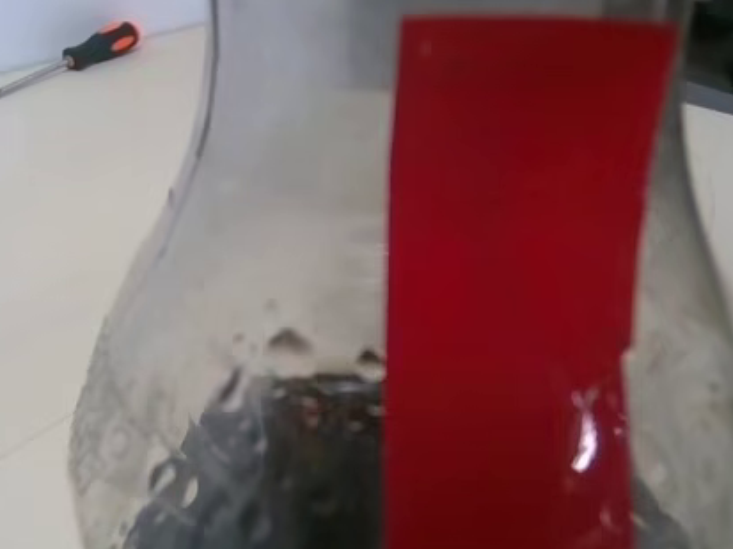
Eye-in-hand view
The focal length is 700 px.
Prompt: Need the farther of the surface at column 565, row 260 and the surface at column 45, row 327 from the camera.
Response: The surface at column 45, row 327

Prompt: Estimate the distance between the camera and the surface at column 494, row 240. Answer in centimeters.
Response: Approximately 8.2 centimetres

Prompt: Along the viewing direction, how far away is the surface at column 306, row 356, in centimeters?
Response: Approximately 9.5 centimetres

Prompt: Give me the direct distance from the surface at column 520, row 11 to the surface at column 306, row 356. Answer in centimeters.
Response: Approximately 5.3 centimetres

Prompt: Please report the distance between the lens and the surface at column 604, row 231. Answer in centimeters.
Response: Approximately 8.5 centimetres

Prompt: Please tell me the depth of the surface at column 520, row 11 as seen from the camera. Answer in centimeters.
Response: Approximately 9.3 centimetres

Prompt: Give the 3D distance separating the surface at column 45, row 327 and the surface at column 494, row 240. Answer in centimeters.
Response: Approximately 26.1 centimetres

